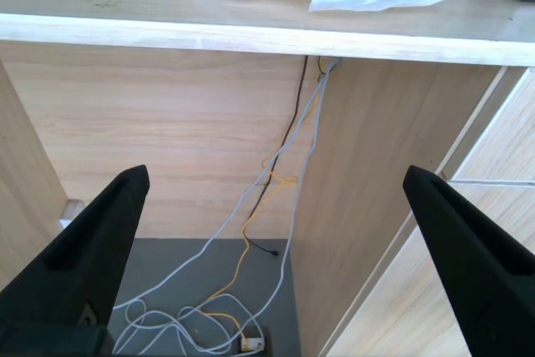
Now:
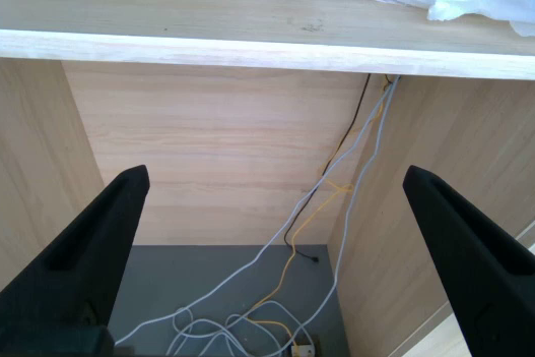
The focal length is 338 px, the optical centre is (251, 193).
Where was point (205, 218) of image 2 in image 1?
[162, 210]
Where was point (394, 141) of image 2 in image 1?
[329, 133]
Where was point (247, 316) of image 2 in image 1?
[200, 308]
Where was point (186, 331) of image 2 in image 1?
[137, 322]
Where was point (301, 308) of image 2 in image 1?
[253, 301]
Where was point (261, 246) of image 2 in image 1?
[217, 239]
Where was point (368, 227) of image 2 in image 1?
[312, 220]
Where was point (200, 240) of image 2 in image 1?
[160, 233]
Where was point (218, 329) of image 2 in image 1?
[170, 320]
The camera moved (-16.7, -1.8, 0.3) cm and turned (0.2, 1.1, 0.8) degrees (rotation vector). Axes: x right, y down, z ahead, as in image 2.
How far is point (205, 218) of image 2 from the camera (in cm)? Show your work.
Match in image 1: (162, 210)
Lens distortion: small
Corrected for the turn = (162, 210) rotated by (-0.2, -1.1, -0.8) degrees = (155, 213)
Shift in x = 155 - 205 = -50 px
Pixels from centre = 155 - 251 = -96 px
Depth = (focal length * move right - pixels from centre * move ahead) / shift = (338 * (-16.7) - (-96) * 0.3) / (-50) = (-5644.6 - (-28.8)) / (-50) = -5615.8 / (-50) = 112.3 cm
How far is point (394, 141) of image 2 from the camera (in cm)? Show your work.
Match in image 1: (329, 133)
Lens distortion: small
Corrected for the turn = (329, 133) rotated by (-0.2, -1.1, -0.8) degrees = (321, 133)
Shift in x = 321 - 394 = -73 px
Pixels from centre = 321 - 251 = 70 px
Depth = (focal length * move right - pixels from centre * move ahead) / shift = (338 * (-16.7) - 70 * 0.3) / (-73) = (-5644.6 - 21) / (-73) = -5665.6 / (-73) = 77.6 cm
